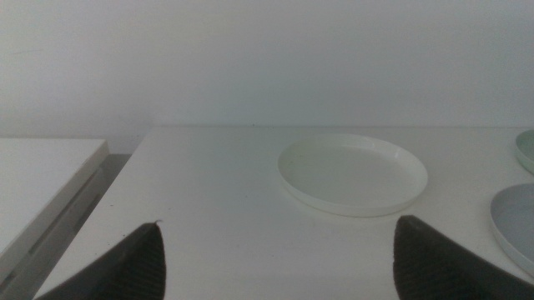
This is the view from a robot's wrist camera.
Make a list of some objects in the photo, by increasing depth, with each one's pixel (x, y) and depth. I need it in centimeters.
white round tray: [512, 208], 42.1 cm
white round tray: [352, 175], 48.5 cm

